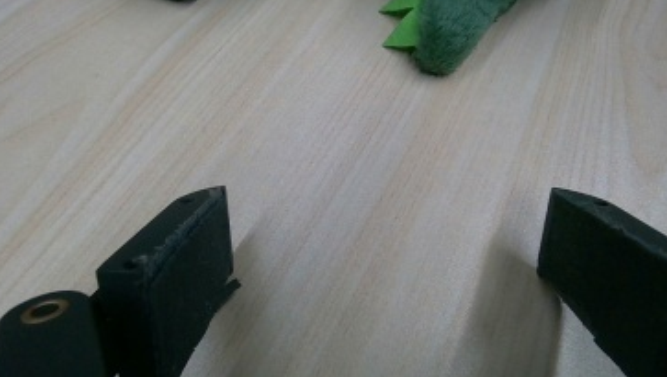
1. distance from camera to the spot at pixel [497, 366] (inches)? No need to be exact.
Roughly 4 in
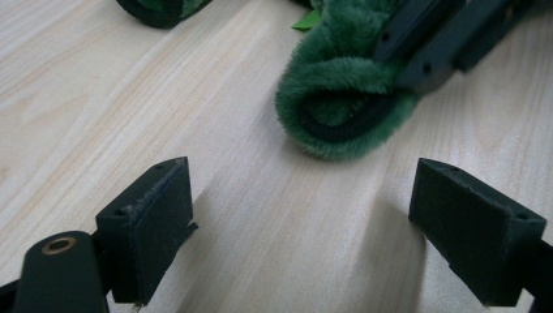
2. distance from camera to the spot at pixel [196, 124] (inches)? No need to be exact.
Roughly 5 in
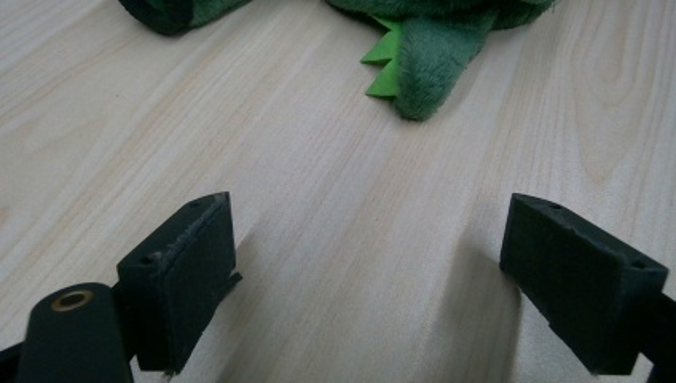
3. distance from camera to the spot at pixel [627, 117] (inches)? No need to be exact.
Roughly 5 in
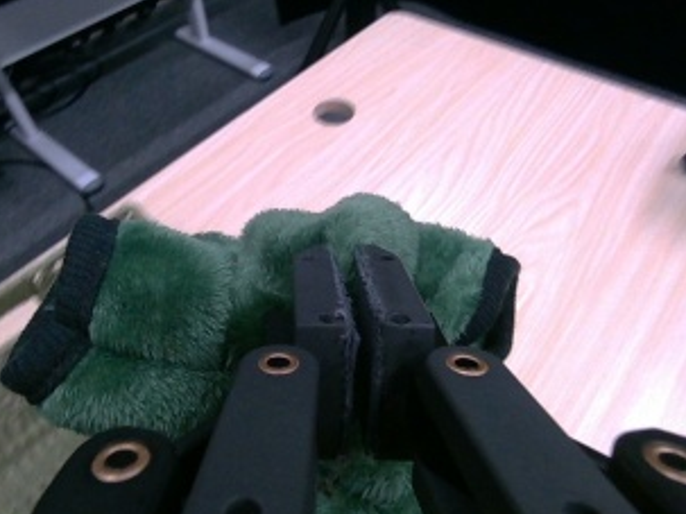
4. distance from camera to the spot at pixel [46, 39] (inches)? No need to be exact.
Roughly 57 in
